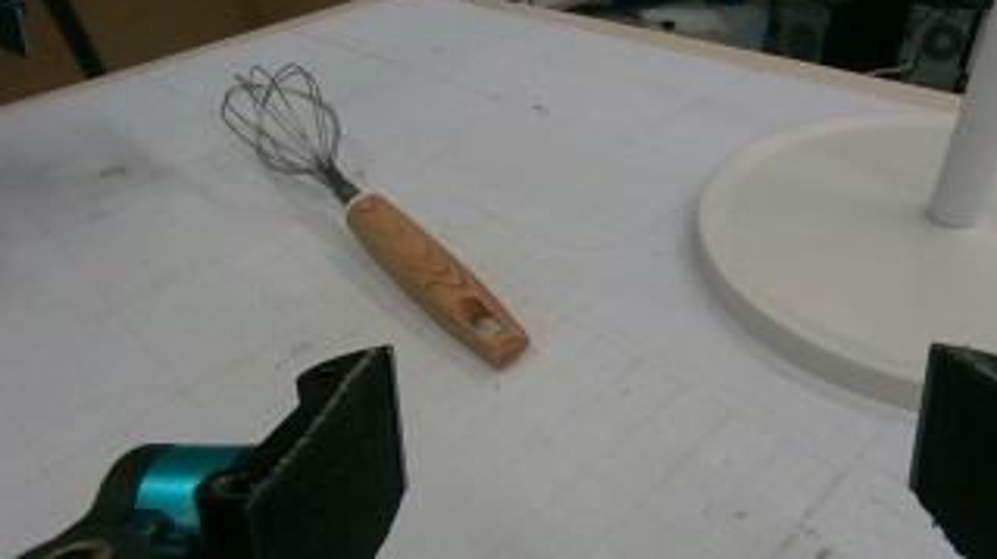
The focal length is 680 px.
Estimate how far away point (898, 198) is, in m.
0.288
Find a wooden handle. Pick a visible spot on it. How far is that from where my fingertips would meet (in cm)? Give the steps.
Where the fingertips would meet: at (640, 398), depth ≈ 11.2 cm
Wooden handle: at (414, 257), depth ≈ 27.0 cm
Ahead = object depth - fingertip depth = 27.0 - 11.2 = 15.8 cm
Right of the fingertips ≈ -7.7 cm
Down from the fingertips ≈ -4.7 cm
Total distance = √(ahead² + right² + down²) = √(15.8² + (-7.7)² + (-4.7)²) = 18.2 cm
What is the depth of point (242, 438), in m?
0.228
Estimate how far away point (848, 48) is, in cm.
145.0
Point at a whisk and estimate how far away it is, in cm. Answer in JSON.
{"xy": [276, 113], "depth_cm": 44.5}
